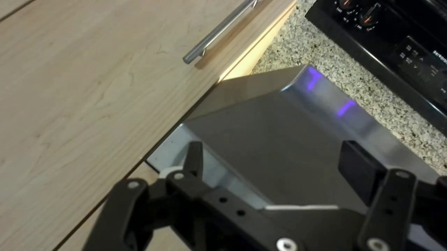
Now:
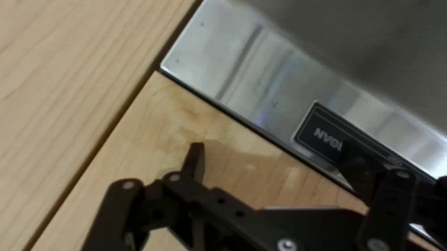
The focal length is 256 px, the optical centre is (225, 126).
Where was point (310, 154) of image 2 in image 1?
hidden
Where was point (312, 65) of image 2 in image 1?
[226, 172]
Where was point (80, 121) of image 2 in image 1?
[99, 186]
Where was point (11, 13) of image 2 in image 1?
[76, 125]
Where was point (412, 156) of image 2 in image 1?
hidden
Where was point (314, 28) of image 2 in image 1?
[227, 155]
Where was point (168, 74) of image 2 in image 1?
[150, 164]
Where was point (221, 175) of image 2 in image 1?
hidden
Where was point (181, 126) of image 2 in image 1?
hidden
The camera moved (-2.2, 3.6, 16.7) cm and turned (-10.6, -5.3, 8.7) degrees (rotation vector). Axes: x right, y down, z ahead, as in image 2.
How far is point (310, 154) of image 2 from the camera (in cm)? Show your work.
In image 1: hidden, so can't triangulate
Depth ≈ 16.8 cm
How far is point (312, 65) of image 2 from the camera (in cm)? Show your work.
In image 1: (226, 172)
Lens distortion: small
With the camera's turn undone = (226, 172) rotated by (10.6, 5.3, -8.7) degrees = (253, 122)
Disparity in x = 253 − 312 = -59 px
Pixels from centre = 253 − 225 = 28 px
Depth = (focal length × move right − pixels from centre × move ahead) / disparity = (256 × (-2.2) − 28 × 16.7) / (-59) = (-563.2 − 467.6) / (-59) = -1030.8 / (-59) = 17.5 cm
